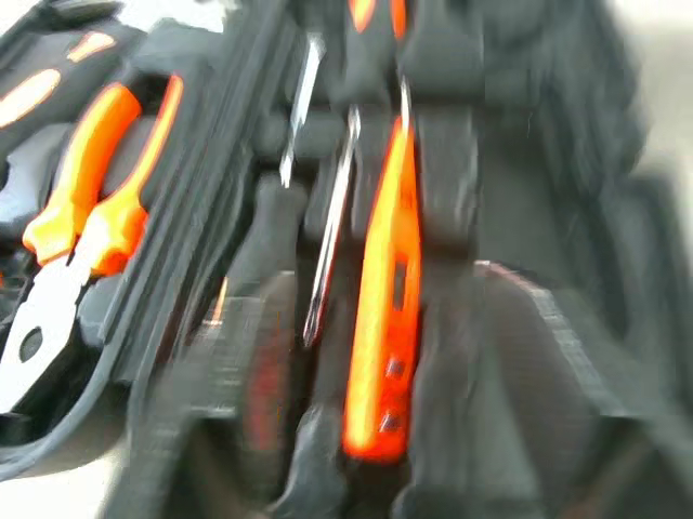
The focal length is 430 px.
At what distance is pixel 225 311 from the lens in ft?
0.29

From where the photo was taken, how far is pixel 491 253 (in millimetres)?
139

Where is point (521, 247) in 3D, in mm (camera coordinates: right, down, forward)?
(56, -4, 138)

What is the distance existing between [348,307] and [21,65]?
0.687ft

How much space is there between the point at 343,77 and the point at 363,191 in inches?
2.33

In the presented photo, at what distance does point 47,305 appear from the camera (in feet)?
0.44

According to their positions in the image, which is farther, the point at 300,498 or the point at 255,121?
the point at 255,121

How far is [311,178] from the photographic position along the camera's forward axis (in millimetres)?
154

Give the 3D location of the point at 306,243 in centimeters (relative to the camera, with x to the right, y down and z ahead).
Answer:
(-1.3, -0.5, 13.9)

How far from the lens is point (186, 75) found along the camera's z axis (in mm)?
182

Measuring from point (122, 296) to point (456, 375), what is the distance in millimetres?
98

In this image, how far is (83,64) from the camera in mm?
194

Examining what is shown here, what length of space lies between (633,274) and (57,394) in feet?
0.56

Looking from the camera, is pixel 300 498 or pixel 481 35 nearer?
pixel 300 498

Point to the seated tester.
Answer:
(384, 293)

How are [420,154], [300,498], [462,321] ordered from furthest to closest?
[420,154], [462,321], [300,498]

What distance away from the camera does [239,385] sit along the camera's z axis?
6.4 centimetres

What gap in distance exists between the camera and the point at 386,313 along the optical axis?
4.61 inches
